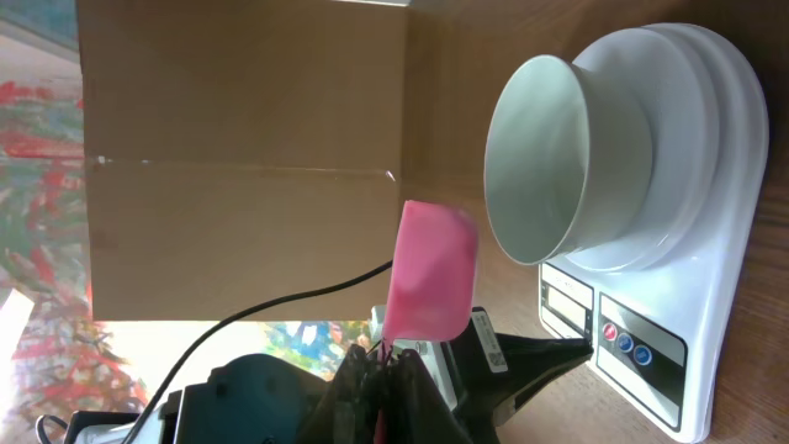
In a list sorted by decreasing x-coordinate, would an object exactly at the image centre come before or after the bowl at [568, 152]?

after

Could the gripper sweep through the whole left half of the photo and hit the scale at [636, 294]?

no

To drag the bowl at [568, 152] toward the middle of the image, which side of it do you hold, right or left?

left

